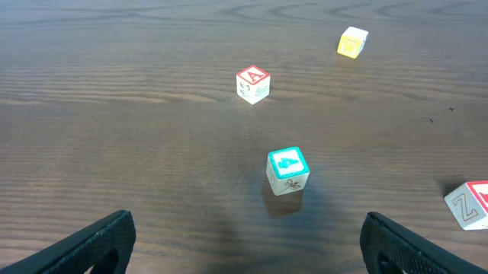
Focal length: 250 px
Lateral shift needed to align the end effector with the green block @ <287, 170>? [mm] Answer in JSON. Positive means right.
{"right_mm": 36}
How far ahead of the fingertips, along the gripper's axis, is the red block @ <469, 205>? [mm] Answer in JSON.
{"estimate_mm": 84}
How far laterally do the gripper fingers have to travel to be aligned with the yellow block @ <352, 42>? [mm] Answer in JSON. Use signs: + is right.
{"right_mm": 153}
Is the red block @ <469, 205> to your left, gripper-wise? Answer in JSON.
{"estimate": false}
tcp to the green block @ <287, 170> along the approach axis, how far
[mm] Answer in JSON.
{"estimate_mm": 106}
